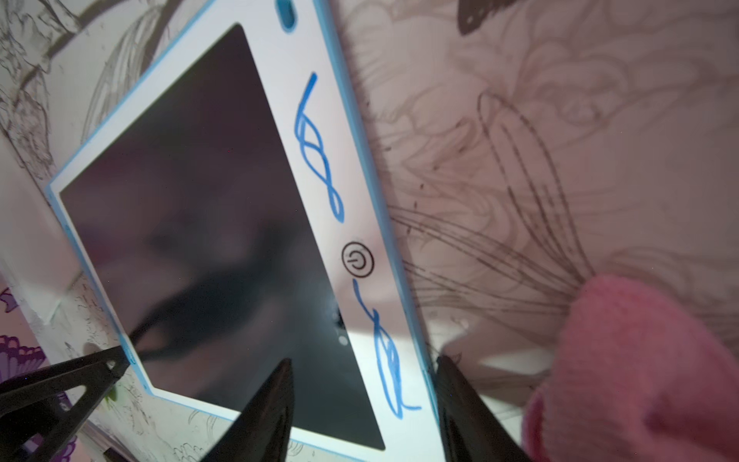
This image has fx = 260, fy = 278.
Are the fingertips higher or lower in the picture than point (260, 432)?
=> Higher.
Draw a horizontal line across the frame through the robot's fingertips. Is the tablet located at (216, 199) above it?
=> Yes.
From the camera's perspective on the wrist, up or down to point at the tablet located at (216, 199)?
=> Up.
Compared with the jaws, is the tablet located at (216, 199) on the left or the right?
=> Left.
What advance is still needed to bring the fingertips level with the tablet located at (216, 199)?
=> Approximately 0.049 m.
